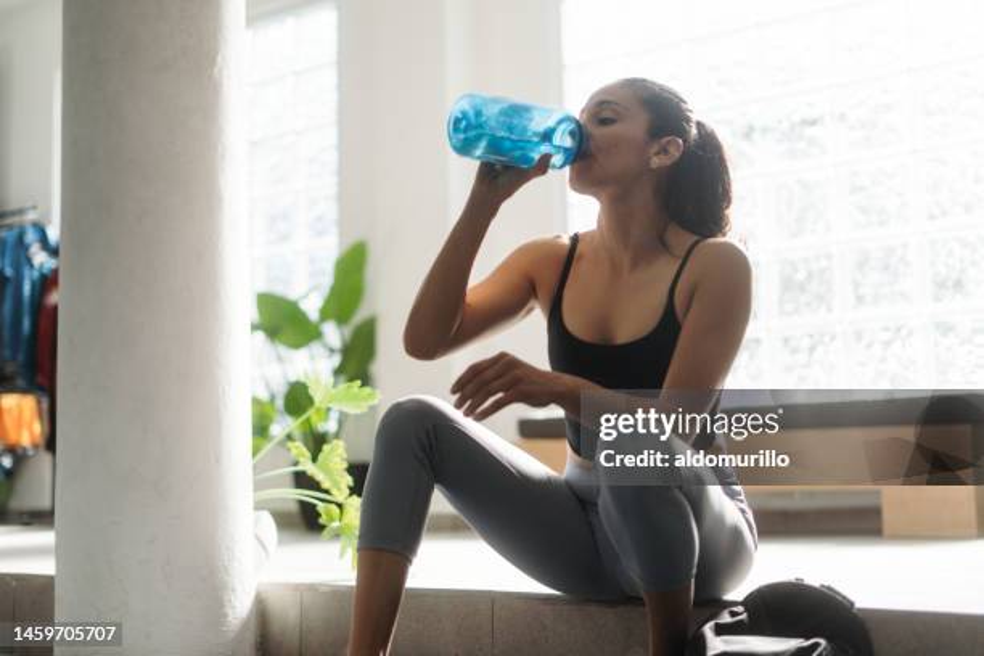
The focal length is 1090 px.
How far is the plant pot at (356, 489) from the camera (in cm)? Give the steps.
Endpoints: (292, 475), (367, 475)
Actual span ≈ 28.6 cm
Span in pixels = 367 - 292 = 75 px
Depth = focal length × actual span / span in pixels = 1090 × 28.6 / 75 = 415.7 cm
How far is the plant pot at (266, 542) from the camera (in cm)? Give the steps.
Endpoints: (260, 510), (263, 572)
Actual span ≈ 13.5 cm
Span in pixels = √((263 - 260)² + (572 - 510)²) = 62 px
Depth = focal length × actual span / span in pixels = 1090 × 13.5 / 62 = 237.3 cm
